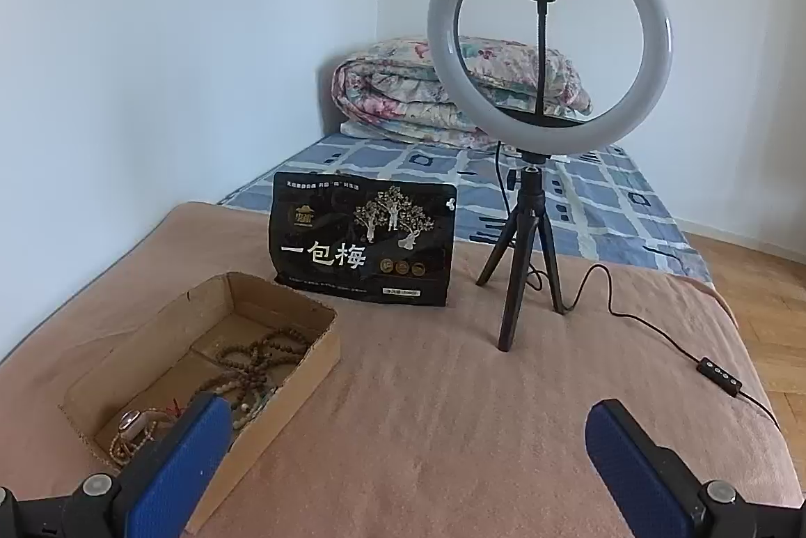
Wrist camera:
- will need to grip the bag, how wide is it
Measure in centimeters. No need to be exact.
- 15 cm
- I'd like the real length of the bag, please. Measure in centimeters. No need to be exact.
- 24 cm
- How far does the blanket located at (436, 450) lie from the point of view of this shot (centimeters)? No need to be exact.
- 36 cm
- How far is the bag located at (363, 241) away from the blanket (centimeters)? No need to be exact.
- 27 cm
- How far away does the bag sit from the point where this was shot (centimeters)? No need to be exact.
- 53 cm
- Camera distance of the box (centimeters)? No need to be exact.
- 36 cm
